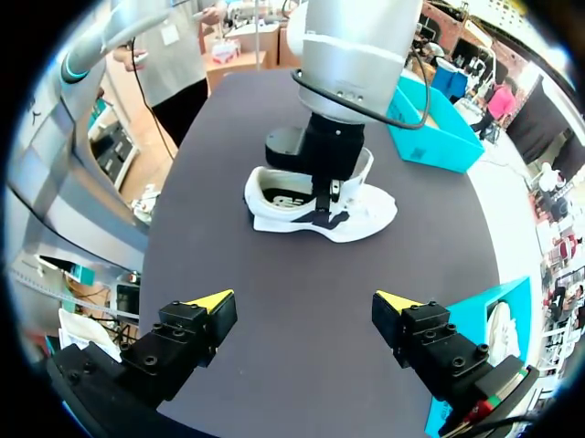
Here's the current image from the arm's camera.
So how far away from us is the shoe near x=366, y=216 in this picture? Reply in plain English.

The range from the camera to the shoe near x=366, y=216 is 33.0 centimetres.

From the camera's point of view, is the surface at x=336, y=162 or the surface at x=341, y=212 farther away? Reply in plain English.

Of the two, the surface at x=341, y=212 and the surface at x=336, y=162, the farther is the surface at x=341, y=212.

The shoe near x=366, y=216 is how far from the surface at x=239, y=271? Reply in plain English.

The estimated distance from the shoe near x=366, y=216 to the surface at x=239, y=271 is 24.8 centimetres.

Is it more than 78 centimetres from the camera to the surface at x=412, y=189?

no

